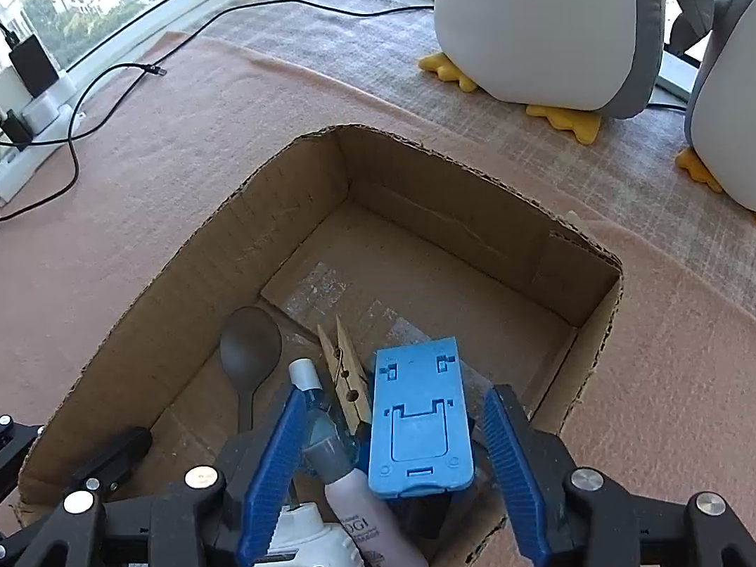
[request] Before grasping, the arm should get the open cardboard box located at column 167, row 287 into the image centre. Should the camera yaw right or left?
[reply] Left
[request] Looking at a transparency of this image from its reverse side, is the open cardboard box located at column 167, row 287 to the right or left?
[reply] Right
